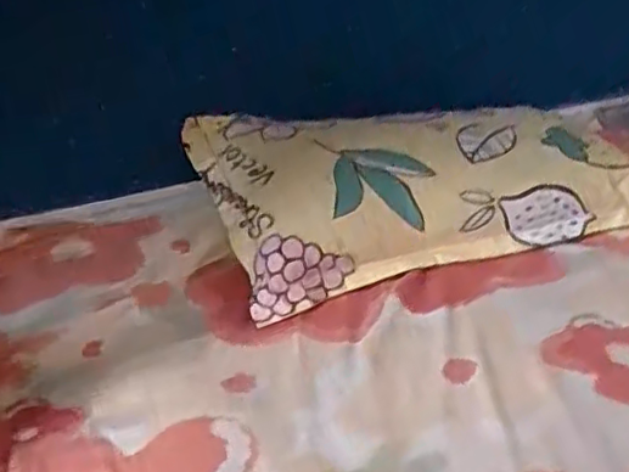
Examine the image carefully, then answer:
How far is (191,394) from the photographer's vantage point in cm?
89.9

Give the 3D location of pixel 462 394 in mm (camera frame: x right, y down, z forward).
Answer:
(174, 186, 880)

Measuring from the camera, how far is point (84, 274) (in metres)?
1.142

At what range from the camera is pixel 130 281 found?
42.22 inches

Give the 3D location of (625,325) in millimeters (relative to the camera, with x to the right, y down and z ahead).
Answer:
(421, 121, 1010)

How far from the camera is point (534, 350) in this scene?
962 mm

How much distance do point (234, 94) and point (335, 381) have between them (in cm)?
49.4

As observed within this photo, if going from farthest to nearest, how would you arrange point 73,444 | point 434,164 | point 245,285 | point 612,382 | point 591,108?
point 591,108, point 434,164, point 245,285, point 612,382, point 73,444

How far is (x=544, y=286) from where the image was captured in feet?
3.576

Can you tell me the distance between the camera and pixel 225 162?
46.04 inches

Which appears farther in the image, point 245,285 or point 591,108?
point 591,108

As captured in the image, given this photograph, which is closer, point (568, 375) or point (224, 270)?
point (568, 375)

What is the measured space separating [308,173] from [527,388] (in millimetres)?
427

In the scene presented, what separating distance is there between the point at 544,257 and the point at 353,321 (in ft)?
1.115

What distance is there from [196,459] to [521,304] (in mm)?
505

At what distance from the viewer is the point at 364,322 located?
40.19 inches

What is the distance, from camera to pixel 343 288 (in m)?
1.086

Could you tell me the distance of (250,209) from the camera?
1102 mm

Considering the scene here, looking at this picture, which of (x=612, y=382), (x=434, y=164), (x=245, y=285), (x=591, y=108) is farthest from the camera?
(x=591, y=108)

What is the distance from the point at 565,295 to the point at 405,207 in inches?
10.24

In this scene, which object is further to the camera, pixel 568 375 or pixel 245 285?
pixel 245 285

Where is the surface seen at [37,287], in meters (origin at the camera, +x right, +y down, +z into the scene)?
(-0.413, 0.077, 1.140)

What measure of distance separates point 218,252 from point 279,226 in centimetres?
11.0
